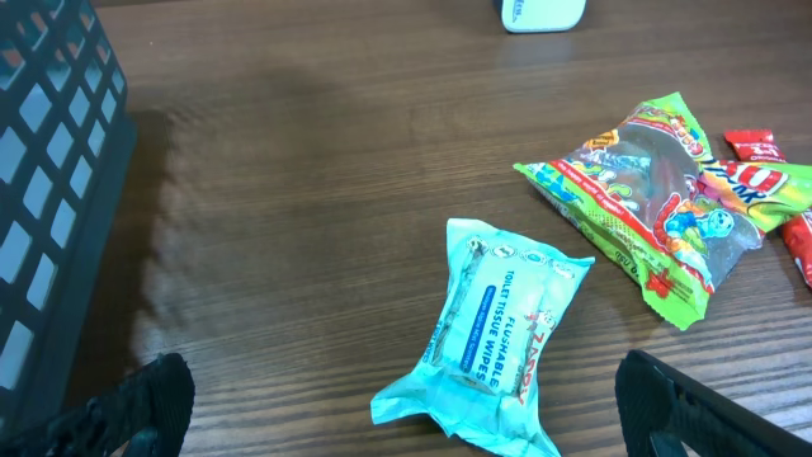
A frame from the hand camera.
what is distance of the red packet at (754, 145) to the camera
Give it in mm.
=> ~316 millimetres
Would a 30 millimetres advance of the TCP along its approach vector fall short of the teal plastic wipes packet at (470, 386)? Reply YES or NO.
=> YES
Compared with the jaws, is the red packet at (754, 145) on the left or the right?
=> right
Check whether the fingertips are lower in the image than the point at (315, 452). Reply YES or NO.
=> NO
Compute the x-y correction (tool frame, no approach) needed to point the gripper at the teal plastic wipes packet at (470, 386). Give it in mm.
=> right by 27 millimetres, then down by 62 millimetres
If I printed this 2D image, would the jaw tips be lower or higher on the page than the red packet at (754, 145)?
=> lower
